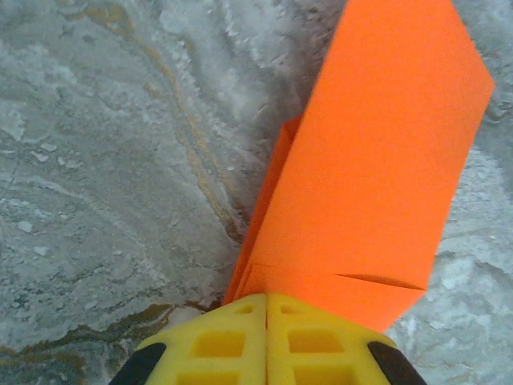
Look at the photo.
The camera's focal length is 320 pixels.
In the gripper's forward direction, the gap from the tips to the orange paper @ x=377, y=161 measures 3.9cm.
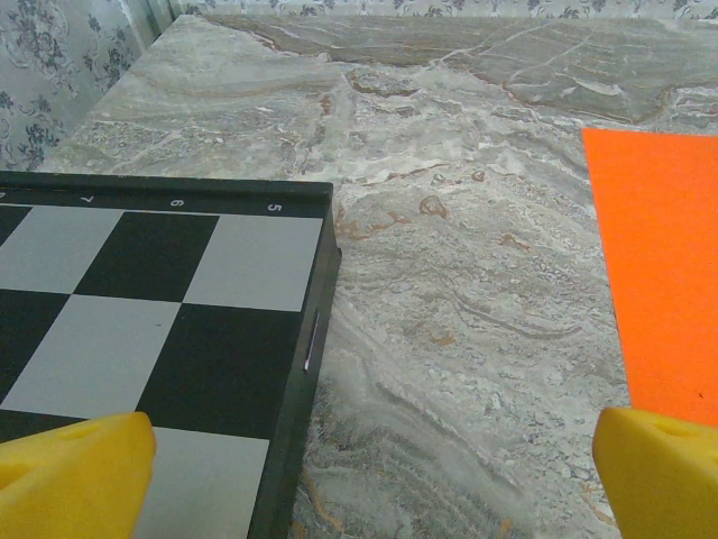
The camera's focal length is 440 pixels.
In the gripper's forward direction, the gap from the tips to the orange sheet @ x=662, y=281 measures 10.0cm.
